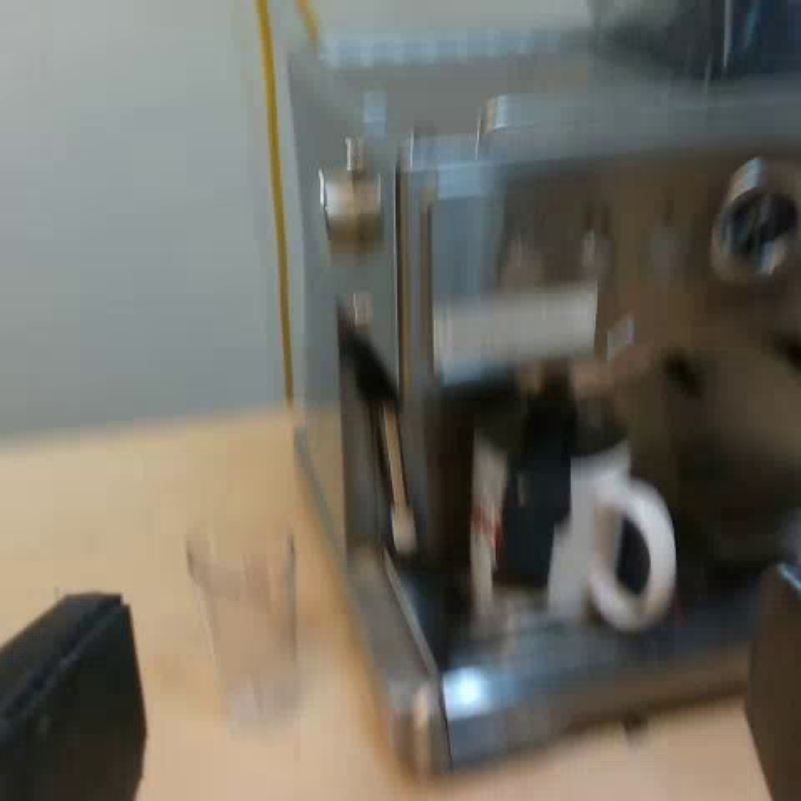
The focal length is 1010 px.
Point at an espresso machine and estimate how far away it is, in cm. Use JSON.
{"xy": [528, 199], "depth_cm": 37.3}
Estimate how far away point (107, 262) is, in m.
1.07
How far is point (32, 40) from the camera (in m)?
0.95
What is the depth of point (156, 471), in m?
0.75
